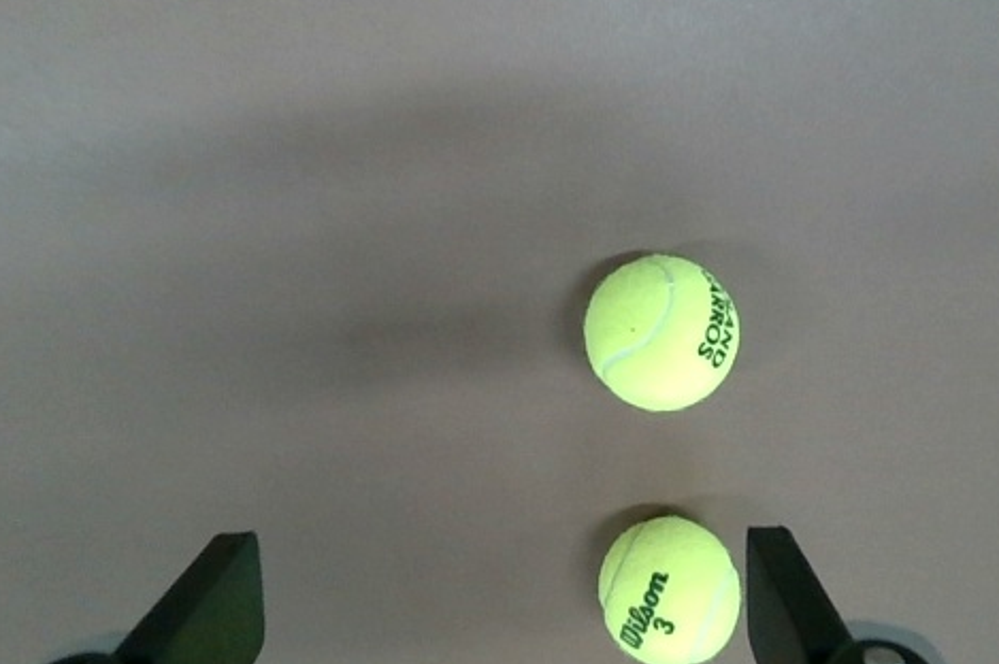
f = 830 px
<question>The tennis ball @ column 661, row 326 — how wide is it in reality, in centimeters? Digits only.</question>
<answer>6.4</answer>
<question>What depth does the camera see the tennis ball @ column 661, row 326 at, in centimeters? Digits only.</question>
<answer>33.7</answer>
